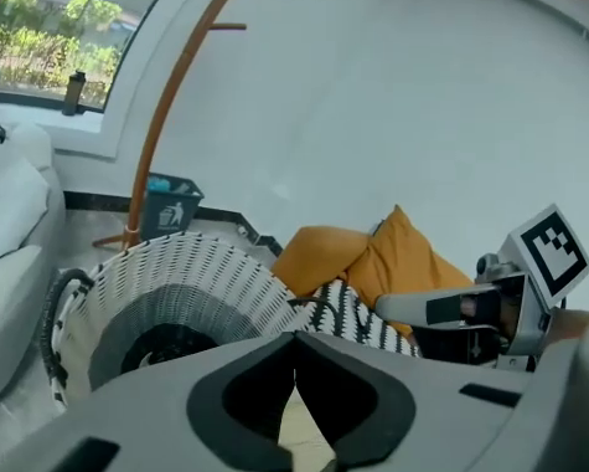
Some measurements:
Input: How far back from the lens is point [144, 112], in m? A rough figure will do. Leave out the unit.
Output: 0.55
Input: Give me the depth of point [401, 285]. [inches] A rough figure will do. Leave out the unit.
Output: 22
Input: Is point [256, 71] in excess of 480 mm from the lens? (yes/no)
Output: Yes
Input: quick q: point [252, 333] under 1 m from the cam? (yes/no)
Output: Yes
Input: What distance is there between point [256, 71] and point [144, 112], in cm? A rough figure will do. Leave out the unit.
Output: 53
